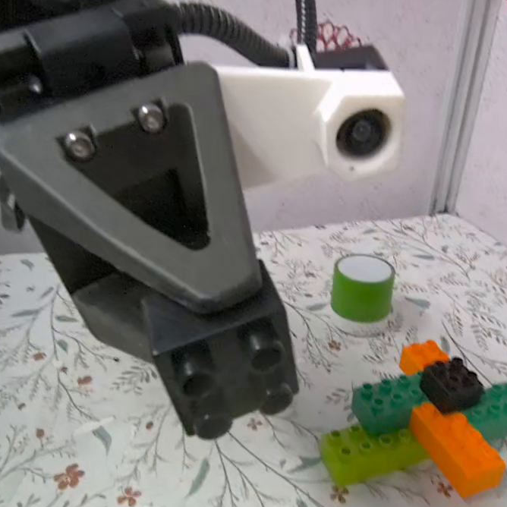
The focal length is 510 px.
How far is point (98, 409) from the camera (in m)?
0.405
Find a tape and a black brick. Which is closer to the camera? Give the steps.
Tape: at (359, 296), depth ≈ 49.8 cm
Black brick: at (228, 379), depth ≈ 11.9 cm
Depths: 11.9 < 49.8
Closer: black brick
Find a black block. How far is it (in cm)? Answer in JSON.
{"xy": [449, 382], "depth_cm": 36.9}
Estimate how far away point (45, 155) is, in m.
0.129
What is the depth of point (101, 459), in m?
0.365
